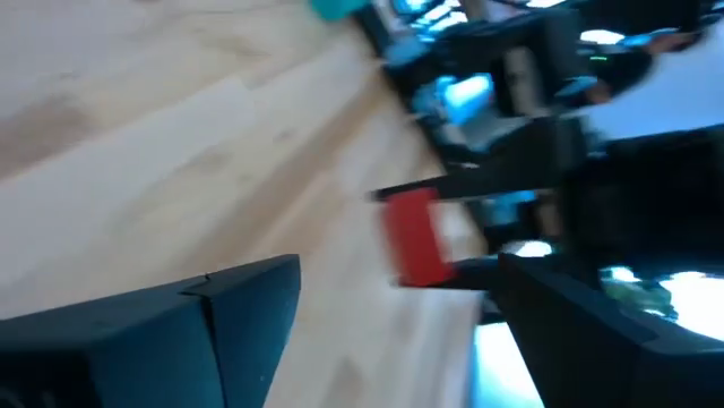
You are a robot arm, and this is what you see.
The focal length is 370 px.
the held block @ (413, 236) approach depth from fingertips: 43 millimetres.
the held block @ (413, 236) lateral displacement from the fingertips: 10 millimetres right.
